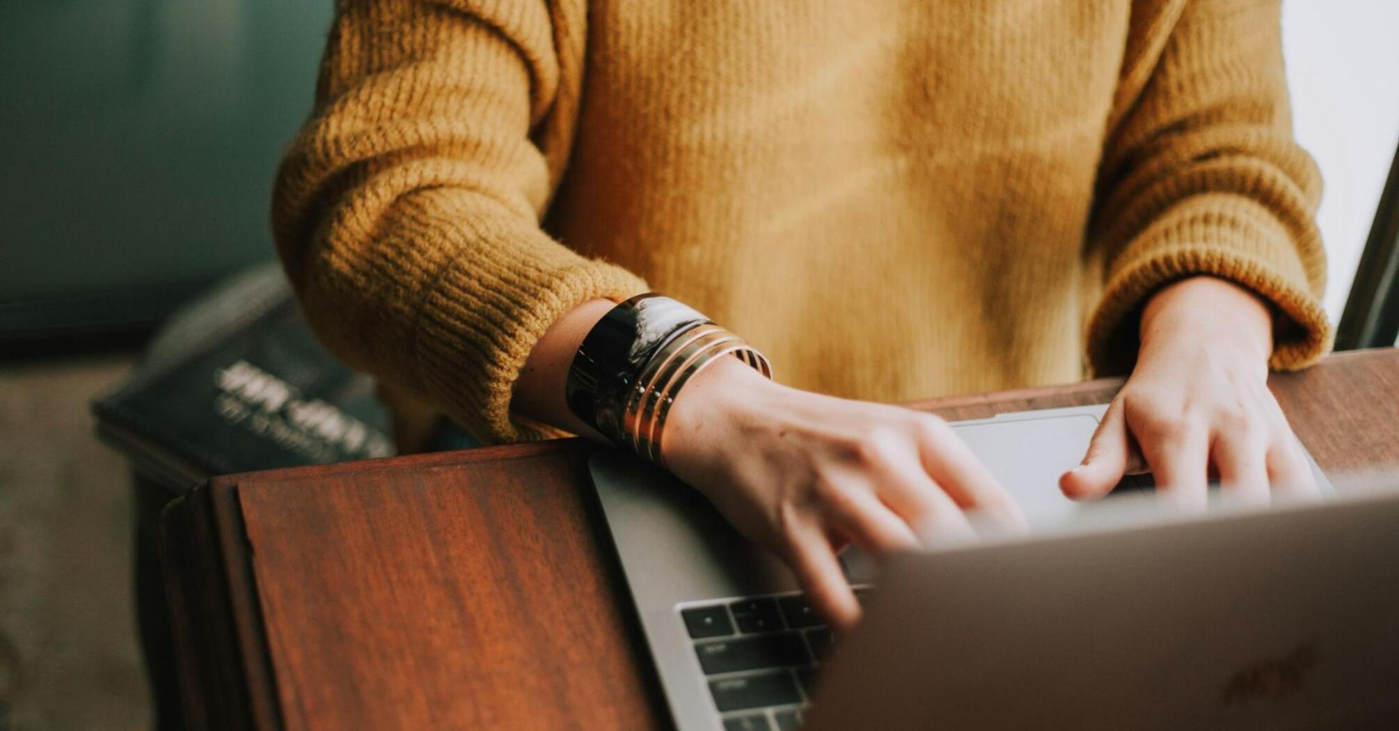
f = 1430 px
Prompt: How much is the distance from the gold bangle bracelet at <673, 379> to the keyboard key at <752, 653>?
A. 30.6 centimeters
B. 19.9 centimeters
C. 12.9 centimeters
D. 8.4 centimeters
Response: C

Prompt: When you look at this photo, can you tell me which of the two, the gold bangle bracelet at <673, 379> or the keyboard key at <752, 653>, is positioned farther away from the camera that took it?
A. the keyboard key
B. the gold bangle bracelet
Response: B

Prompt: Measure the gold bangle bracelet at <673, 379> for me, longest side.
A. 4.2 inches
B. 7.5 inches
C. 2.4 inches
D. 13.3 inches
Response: C

